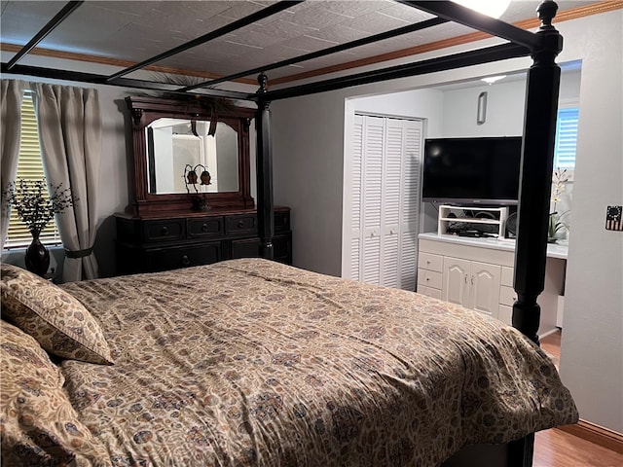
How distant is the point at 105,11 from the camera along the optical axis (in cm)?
255

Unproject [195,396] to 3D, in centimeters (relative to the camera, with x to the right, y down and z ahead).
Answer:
(-30, 42, 118)

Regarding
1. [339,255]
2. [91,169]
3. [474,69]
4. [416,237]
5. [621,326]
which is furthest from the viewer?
[416,237]

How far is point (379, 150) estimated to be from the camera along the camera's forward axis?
4.72m

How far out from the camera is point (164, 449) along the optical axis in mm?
986

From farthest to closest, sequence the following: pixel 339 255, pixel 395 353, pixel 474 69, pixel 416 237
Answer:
pixel 416 237 → pixel 339 255 → pixel 474 69 → pixel 395 353

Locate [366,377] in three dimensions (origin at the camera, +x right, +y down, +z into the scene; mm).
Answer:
(161, 420, 1351)

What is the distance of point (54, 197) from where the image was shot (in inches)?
138

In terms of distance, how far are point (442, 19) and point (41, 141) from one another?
3.05m

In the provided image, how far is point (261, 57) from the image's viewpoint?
12.0ft

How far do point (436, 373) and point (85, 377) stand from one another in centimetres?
105

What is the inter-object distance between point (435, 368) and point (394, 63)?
274 cm

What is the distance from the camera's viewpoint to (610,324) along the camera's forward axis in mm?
2441

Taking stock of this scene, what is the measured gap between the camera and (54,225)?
3660 mm

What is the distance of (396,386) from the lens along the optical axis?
1366mm

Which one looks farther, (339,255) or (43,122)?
(339,255)

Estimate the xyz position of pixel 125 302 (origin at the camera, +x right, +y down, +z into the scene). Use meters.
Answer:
(-0.79, 0.29, 1.96)

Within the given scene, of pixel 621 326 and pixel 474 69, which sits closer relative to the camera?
pixel 621 326

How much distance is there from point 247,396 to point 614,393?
2.24 metres

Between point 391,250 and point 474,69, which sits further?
point 391,250

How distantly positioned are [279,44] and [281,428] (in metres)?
2.82

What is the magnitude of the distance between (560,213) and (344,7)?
116 inches

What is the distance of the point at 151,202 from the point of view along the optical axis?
393 centimetres
